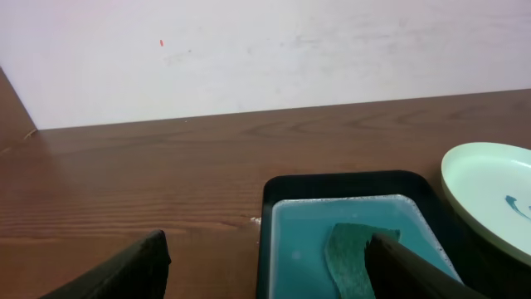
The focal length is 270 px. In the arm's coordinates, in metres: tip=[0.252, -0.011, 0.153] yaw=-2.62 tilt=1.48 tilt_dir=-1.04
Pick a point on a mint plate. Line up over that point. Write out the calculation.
Mint plate: at (489, 187)
Where the gripper would land: below the picture
Error right in the picture ≈ 0.248 m
Error up in the picture ≈ 0.178 m
Picture right, in the arm's axes = (cos(yaw), sin(yaw)) = (cos(-2.62), sin(-2.62)) = (-0.867, -0.498)
Picture up, in the arm's axes = (-sin(yaw), cos(yaw)) = (0.498, -0.867)
Move = error right × picture right + error up × picture up = 0.248 × (-0.867, -0.498) + 0.178 × (0.498, -0.867) = (-0.126, -0.278) m
Target = tip + move = (0.252, -0.011) + (-0.126, -0.278) = (0.126, -0.289) m
Length of the move = √((-0.126)² + (-0.278)²) = 0.305 m
Lined up before moving (within 0.02 m)? 0.305 ≥ 0.02, so no
